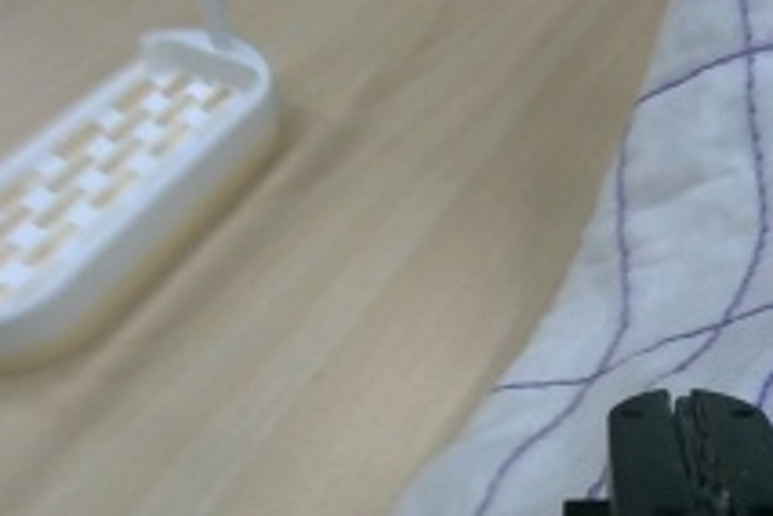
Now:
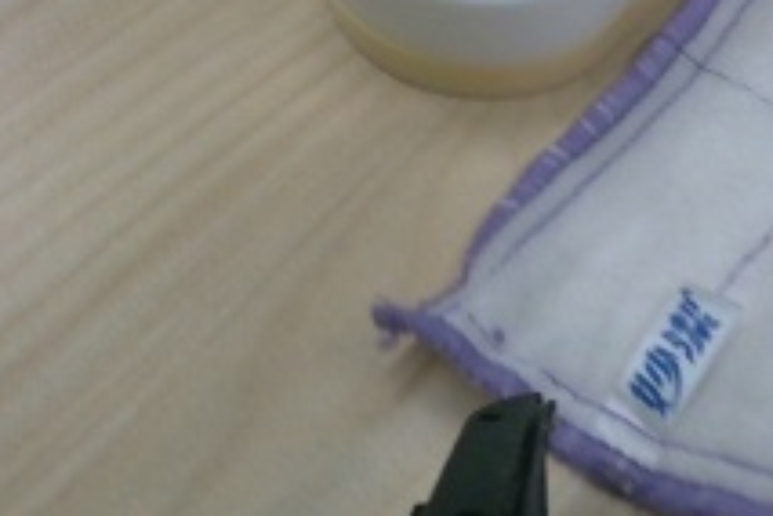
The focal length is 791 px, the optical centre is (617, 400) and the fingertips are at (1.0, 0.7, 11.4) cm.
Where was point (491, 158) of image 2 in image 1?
[16, 412]
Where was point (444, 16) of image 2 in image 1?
out of view
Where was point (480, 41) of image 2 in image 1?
out of view
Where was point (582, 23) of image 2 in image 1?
[54, 323]
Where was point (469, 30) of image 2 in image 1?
out of view
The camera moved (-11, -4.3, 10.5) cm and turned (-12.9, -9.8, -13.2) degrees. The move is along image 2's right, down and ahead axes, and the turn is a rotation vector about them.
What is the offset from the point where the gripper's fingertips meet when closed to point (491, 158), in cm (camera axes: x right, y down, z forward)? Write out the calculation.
In image 1: (16, 412)
Lens distortion: small
Without the rotation = (16, 412) rotated by (12.9, 9.8, 13.2) degrees = (219, 125)
Disparity in x = 219 − 491 = -272 px
Pixels from centre = 219 − 617 = -398 px
Depth = (focal length × move right − pixels from centre × move ahead) / disparity = (791 × (-11) − (-398) × 10.5) / (-272) = (-8701 − (-4179)) / (-272) = -4522 / (-272) = 16.6 cm
Right of the camera = (x − centre x) × depth / focal length = (491 − 617) × 16.6 / 791 = -2.6 cm
Down from the camera = (y − centre y) × depth / focal length = (158 − 400) × 16.6 / 791 = -5.1 cm
Offset = (right, down, depth) − fingertips = (-2.6, -5.1, 16.6) − (1.0, 0.7, 11.4) = (-3.6, -5.8, 5.2) cm
Between the fingers? no
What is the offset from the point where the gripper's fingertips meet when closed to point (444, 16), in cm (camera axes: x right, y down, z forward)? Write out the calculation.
In image 1: out of view, so can't triangulate
Depth by eye ≈ 14.3 cm
Right of the camera = (x − centre x) × depth / focal length = (444 − 617) × 14.3 / 791 = -3.1 cm
Down from the camera = (y − centre y) × depth / focal length = (16 − 400) × 14.3 / 791 = -6.9 cm
Offset = (right, down, depth) − fingertips = (-3.1, -6.9, 14.3) − (1.0, 0.7, 11.4) = (-4.1, -7.6, 2.9) cm
Between the fingers? no
